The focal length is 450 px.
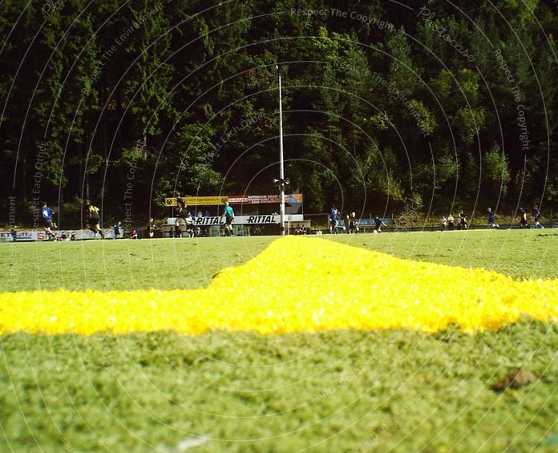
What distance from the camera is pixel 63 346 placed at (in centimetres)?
224

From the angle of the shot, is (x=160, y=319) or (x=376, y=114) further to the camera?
(x=376, y=114)

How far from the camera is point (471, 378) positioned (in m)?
1.86

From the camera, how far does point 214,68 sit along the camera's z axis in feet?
94.4

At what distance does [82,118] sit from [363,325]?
33.5 m

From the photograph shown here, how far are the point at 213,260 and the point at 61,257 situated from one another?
405 cm

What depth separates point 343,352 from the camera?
2.04 meters

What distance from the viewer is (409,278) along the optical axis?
3.75 metres

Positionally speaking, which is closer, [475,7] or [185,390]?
[185,390]

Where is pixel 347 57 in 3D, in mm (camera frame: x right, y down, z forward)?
(5938, -14617, 38685)

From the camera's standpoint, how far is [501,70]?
34.9m

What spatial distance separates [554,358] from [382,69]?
48656 mm

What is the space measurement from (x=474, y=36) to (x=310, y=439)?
1640 inches

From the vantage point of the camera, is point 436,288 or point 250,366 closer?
point 250,366

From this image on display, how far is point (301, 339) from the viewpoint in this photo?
217 cm

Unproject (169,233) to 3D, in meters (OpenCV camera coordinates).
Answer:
(-9.47, 0.63, 39.00)

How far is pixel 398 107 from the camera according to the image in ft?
144

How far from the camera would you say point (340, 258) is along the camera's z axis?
626cm

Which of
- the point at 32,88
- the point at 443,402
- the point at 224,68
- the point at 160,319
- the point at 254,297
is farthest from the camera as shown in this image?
the point at 224,68

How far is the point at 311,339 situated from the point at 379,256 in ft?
16.6

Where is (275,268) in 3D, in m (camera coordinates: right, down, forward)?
(-0.04, 0.48, 5.08)

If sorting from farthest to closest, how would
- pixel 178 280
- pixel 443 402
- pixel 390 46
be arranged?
pixel 390 46 → pixel 178 280 → pixel 443 402

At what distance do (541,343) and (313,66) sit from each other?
41.5 meters
